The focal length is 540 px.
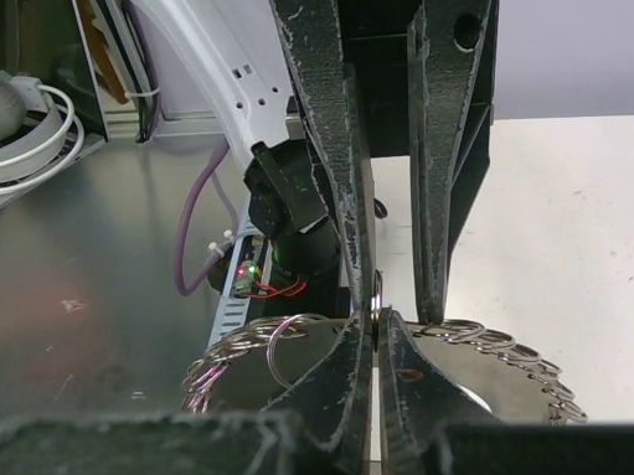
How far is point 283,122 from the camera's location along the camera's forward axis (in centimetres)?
45.5

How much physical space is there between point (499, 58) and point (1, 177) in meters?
0.622

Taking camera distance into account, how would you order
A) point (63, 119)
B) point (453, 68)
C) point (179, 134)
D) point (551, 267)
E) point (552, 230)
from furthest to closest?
1. point (179, 134)
2. point (63, 119)
3. point (552, 230)
4. point (551, 267)
5. point (453, 68)

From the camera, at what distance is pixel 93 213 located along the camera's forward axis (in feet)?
2.189

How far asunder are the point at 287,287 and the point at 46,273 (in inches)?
10.55

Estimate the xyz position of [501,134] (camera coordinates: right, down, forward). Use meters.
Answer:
(0.242, -0.135, 0.682)

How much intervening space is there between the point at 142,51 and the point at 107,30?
1.92 inches

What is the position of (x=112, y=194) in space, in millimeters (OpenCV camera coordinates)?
(-247, -52, 693)

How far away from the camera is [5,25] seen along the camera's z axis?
0.823m

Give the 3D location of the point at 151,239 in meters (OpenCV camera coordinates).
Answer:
(-0.180, 0.004, 0.618)

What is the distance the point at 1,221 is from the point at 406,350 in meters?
0.691

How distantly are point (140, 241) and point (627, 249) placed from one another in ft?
1.706

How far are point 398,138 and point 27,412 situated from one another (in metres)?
0.446

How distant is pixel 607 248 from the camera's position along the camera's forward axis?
515 millimetres

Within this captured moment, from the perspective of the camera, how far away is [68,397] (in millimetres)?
481

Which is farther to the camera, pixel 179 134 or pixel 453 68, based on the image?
pixel 179 134

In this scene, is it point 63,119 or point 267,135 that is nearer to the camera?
point 267,135

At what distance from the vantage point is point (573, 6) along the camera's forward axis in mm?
627

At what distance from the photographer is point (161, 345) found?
508 mm

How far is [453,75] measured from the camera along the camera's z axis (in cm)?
14.9

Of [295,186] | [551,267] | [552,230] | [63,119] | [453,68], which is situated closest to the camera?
[453,68]

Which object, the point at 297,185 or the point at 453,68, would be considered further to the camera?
the point at 297,185

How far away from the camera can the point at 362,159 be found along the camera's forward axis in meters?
0.162
